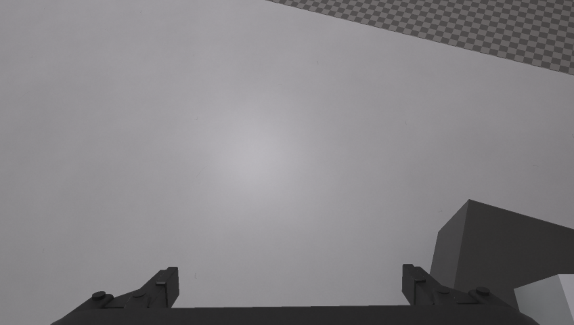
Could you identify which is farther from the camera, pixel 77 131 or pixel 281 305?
pixel 77 131

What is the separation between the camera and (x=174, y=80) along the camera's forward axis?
1.115 feet

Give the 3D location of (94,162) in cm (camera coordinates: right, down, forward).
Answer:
(-16.6, 0.0, 30.4)

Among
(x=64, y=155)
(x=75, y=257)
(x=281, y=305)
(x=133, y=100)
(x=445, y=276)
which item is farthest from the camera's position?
(x=133, y=100)

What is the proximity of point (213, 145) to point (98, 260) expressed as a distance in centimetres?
12.3

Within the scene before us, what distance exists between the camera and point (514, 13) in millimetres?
1250

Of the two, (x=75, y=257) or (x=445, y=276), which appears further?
(x=75, y=257)

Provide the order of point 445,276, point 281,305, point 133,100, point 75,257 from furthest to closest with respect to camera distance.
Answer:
point 133,100 → point 75,257 → point 281,305 → point 445,276

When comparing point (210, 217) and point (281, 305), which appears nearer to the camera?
point (281, 305)

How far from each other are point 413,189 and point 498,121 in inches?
3.70

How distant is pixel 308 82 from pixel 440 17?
3.891 ft

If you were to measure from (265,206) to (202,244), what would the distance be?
53 millimetres

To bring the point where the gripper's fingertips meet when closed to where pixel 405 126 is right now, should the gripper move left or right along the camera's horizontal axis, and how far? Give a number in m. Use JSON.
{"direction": "right", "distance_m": 0.096}

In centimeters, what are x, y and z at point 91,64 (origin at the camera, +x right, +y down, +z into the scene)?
(-20.0, -10.0, 36.1)

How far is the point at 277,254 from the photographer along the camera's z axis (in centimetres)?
25.1

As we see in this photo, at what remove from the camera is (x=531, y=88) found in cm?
29.5

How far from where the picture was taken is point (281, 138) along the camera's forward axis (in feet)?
0.97

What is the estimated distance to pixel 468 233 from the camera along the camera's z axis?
183mm

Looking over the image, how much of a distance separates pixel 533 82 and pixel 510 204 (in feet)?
0.39

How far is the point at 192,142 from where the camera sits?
0.30 meters

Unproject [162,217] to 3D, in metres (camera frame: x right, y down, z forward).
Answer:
(-0.096, 0.043, 0.273)

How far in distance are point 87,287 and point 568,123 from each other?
1.260ft

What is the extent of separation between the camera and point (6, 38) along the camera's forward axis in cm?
39.5

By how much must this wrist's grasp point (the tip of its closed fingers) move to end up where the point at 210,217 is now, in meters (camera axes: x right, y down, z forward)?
(-0.060, -0.012, 0.108)

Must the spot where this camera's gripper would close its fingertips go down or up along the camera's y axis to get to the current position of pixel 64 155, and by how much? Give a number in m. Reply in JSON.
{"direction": "up", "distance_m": 0.060}

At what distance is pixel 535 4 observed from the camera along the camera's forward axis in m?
1.26

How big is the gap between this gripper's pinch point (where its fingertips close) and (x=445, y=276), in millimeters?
92
